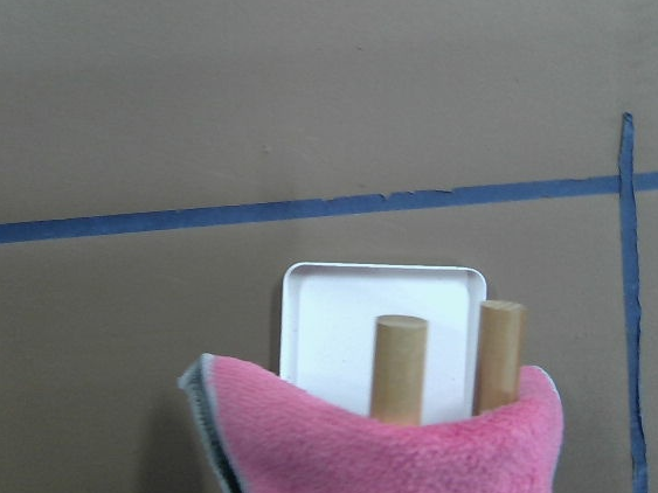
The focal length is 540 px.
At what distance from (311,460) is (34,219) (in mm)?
198

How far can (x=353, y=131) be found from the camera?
11.26 inches

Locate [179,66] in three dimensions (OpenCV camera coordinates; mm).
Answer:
(-77, -92, 278)

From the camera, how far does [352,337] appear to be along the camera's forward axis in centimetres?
29.1

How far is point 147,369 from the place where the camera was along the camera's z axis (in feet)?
0.939

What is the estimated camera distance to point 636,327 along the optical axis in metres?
0.304

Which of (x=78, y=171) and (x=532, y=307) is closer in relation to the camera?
(x=78, y=171)

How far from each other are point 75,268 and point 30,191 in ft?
0.147

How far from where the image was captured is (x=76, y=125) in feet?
0.907

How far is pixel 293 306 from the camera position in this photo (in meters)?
0.287

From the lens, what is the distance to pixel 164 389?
0.287 metres

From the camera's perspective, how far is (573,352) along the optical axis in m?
0.302

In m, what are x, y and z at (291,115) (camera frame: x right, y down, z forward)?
(-0.020, -0.069, 0.283)

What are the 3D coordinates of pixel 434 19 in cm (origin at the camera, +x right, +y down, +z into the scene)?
(5.5, -12.0, 28.5)

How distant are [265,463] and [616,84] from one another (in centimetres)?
26.5

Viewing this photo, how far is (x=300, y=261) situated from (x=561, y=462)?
18.6 centimetres

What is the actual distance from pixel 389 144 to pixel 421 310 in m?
0.091

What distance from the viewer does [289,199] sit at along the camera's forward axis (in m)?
0.286

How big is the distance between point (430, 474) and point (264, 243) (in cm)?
16.1
